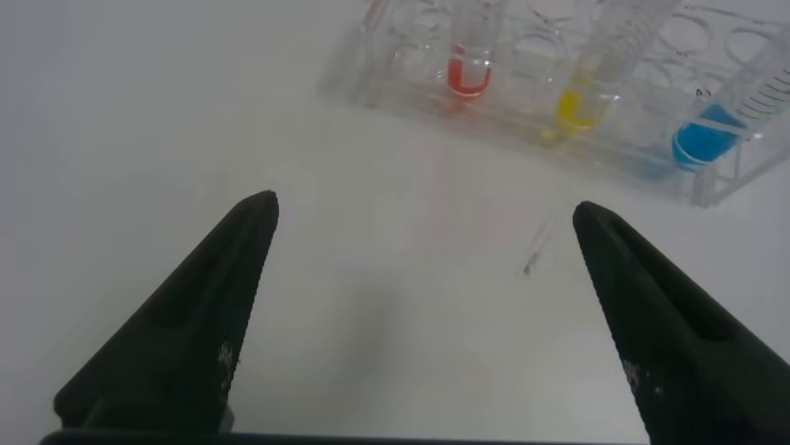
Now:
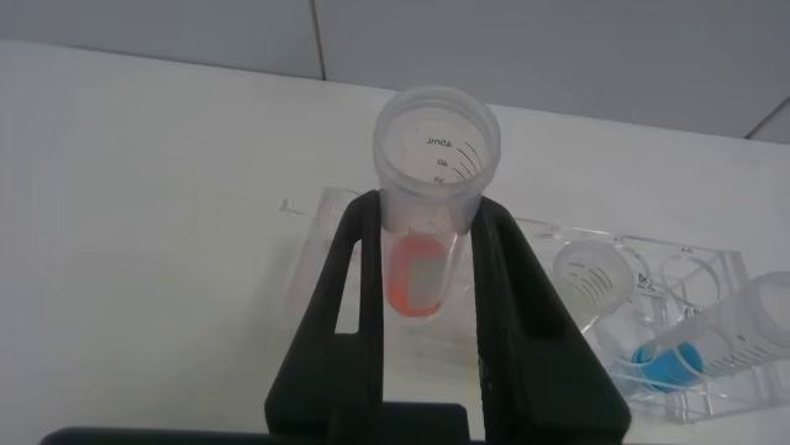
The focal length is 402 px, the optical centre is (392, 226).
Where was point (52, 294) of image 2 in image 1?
[155, 48]
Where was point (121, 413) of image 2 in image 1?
[212, 136]
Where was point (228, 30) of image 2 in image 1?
out of view
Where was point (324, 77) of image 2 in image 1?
out of view
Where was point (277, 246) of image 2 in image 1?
[348, 29]
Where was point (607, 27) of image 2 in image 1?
out of view
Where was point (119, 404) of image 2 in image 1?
[210, 130]
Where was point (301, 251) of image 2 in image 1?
[370, 35]
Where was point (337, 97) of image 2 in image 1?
out of view
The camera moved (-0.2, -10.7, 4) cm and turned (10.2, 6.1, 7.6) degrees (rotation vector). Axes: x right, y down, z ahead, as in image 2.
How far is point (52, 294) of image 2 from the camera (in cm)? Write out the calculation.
In image 1: (155, 48)
Lens distortion: small
Corrected for the turn = (155, 48) rotated by (-10.2, -6.1, -7.6) degrees = (91, 154)
Disparity in y = 154 - 294 = -140 px
Pixels from centre = 154 - 226 = -72 px
Depth = (focal length * move down - pixels from centre * move ahead) / disparity = (402 * (-10.7) - (-72) * 4) / (-140) = (-4301.4 - (-288)) / (-140) = -4013.4 / (-140) = 28.7 cm
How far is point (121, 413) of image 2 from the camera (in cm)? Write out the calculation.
In image 1: (212, 136)
Lens distortion: small
Corrected for the turn = (212, 136) rotated by (-10.2, -6.1, -7.6) degrees = (156, 234)
Disparity in y = 234 - 413 = -179 px
Pixels from centre = 234 - 226 = 8 px
Depth = (focal length * move down - pixels from centre * move ahead) / disparity = (402 * (-10.7) - 8 * 4) / (-179) = (-4301.4 - 32) / (-179) = -4333.4 / (-179) = 24.2 cm
